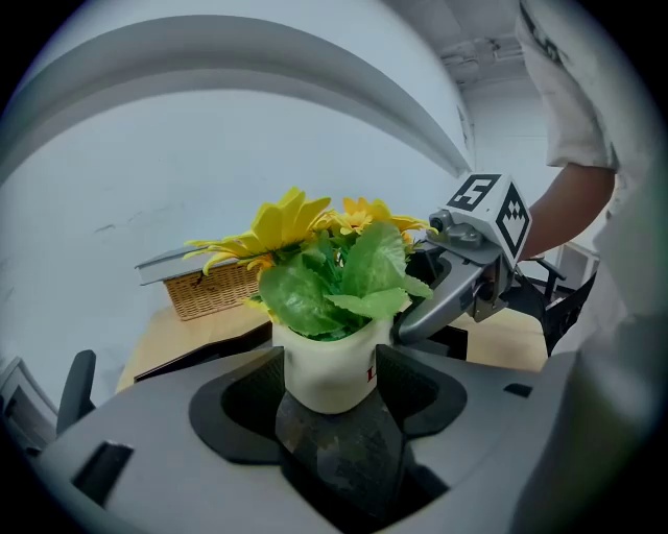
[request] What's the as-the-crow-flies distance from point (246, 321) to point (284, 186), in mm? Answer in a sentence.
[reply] Point (284, 186) lies at a distance from point (246, 321) of about 374 mm.
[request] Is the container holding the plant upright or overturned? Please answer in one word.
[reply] Upright
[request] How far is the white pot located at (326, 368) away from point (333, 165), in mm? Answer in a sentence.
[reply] The distance of the white pot located at (326, 368) from point (333, 165) is about 590 mm.
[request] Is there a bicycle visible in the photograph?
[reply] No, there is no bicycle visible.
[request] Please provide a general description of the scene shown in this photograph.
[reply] The photograph shows an indoor space with pale walls, viewed through a wide-angle lens. A potted plant with yellow flowers and green leaves is positioned at the gripper, with a wicker basket and a wooden surface behind it. On the right, a person in a light-coloured garment extends an arm towards a device bearing black-and-white markers.
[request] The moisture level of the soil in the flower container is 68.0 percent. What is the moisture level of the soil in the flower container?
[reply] 68.0 percent
